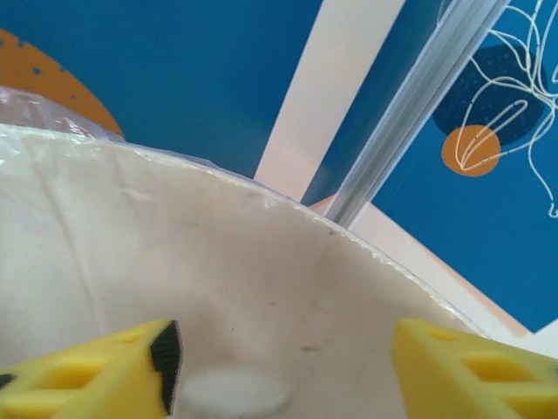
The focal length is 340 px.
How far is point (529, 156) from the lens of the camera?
0.358m

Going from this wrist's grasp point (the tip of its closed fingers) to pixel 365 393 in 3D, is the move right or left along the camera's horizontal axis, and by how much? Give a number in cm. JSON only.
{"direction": "right", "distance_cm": 2.9}

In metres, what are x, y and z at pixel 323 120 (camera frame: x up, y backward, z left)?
(0.076, -0.294, -0.037)

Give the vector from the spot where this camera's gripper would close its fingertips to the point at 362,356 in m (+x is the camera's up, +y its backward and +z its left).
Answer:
(-0.016, -0.024, -0.027)

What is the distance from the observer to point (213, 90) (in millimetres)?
178

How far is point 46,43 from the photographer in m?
0.111

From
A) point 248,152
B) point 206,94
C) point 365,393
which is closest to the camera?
point 365,393

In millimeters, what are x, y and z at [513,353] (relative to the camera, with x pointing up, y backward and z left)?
(-29, -69, -48)

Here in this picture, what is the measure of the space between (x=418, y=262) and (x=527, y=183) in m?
0.161

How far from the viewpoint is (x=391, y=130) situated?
413mm

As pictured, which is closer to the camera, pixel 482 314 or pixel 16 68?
pixel 16 68

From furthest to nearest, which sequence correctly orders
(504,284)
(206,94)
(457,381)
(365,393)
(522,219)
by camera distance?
1. (504,284)
2. (522,219)
3. (206,94)
4. (365,393)
5. (457,381)

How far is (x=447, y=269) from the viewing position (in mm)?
444

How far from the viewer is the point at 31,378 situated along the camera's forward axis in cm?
6.3

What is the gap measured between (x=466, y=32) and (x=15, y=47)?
0.387m

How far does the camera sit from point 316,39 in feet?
0.702

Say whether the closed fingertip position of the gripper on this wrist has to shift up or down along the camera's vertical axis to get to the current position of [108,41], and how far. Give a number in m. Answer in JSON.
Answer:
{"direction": "up", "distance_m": 0.096}

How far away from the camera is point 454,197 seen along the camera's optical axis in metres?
0.415

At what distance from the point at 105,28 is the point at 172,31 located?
28 mm

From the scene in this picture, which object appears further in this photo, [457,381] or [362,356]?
[362,356]

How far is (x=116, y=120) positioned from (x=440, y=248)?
41.6 centimetres

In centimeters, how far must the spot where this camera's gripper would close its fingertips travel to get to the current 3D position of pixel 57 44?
11.9

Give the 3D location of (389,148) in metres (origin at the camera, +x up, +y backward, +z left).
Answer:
(0.076, -0.432, -0.138)

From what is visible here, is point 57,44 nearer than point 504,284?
Yes

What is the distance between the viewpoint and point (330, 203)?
47.7 cm

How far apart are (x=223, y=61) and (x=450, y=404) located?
165 millimetres

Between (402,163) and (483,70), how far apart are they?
0.134 m
